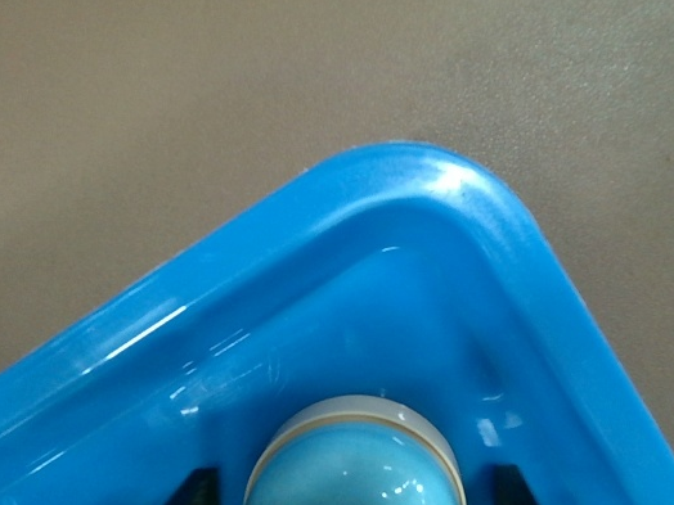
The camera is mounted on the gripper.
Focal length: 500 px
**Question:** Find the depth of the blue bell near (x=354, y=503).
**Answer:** 0.118 meters

